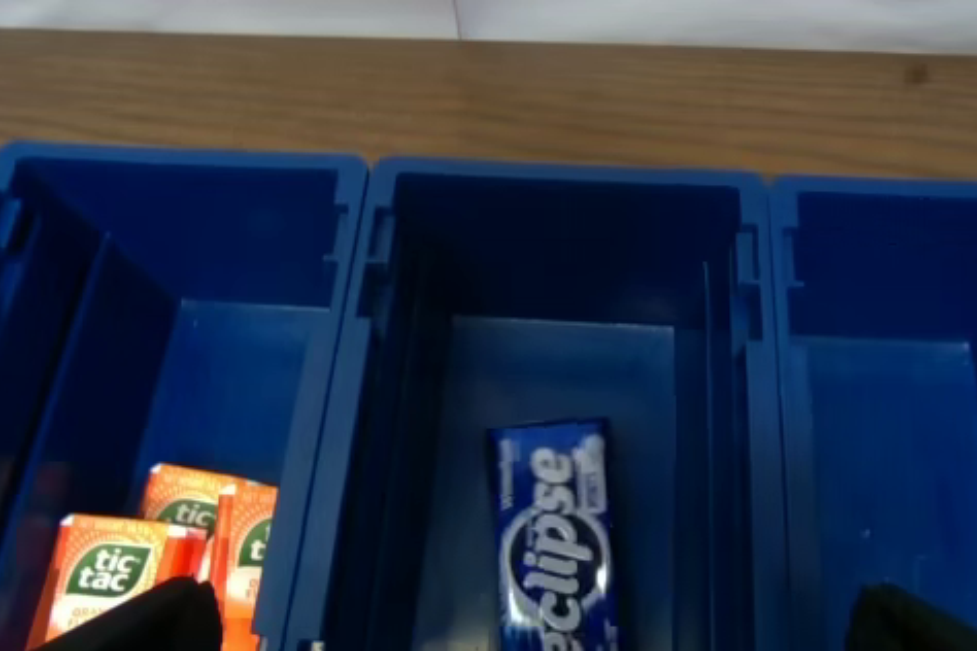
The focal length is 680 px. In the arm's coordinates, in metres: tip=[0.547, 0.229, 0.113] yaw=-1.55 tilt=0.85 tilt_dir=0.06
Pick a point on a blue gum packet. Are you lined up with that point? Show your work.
Blue gum packet: pixel (555, 561)
Where the gripper would land if lowered straight down: (554, 603)
Offset right in the image ≈ -0.001 m
Offset up in the image ≈ 0.011 m
Image right, in the arm's axes = (cos(yaw), sin(yaw)) = (cos(-1.55), sin(-1.55)) = (0.021, -1.000)
Image up, in the arm's axes = (-sin(yaw), cos(yaw)) = (1.000, 0.021)
Move = offset right × image right + offset up × image up = -0.001 × (0.021, -1.000) + 0.011 × (1.000, 0.021) = (0.011, 0.001) m
Goal = tip + move = (0.547, 0.229) + (0.011, 0.001) = (0.558, 0.230) m
Length of the move = √(0.011² + 0.001²) = 0.011 m
Lined up (within 0.02 m)? 0.011 < 0.02, so yes
